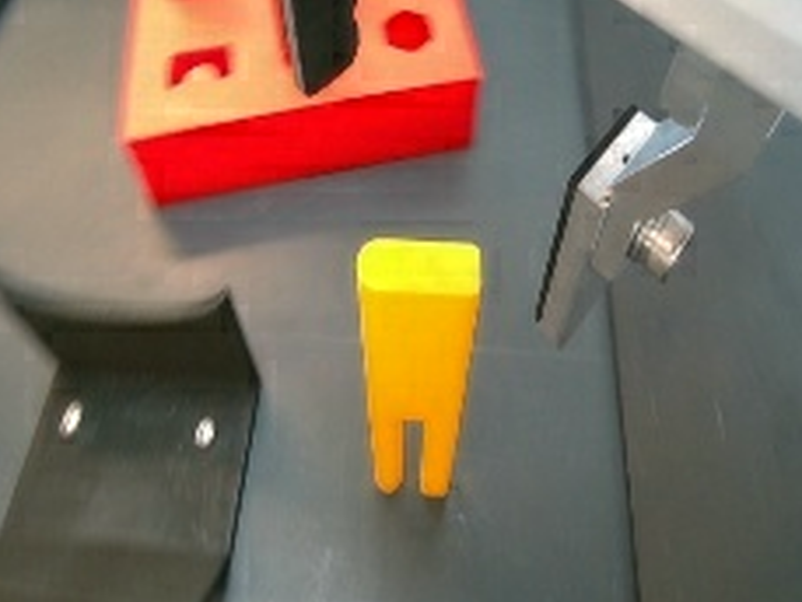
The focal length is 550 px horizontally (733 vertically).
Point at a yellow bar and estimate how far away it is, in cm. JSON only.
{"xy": [418, 299], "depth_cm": 17.2}
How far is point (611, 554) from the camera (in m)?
0.280
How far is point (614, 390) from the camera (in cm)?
31.9
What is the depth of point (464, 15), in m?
0.465
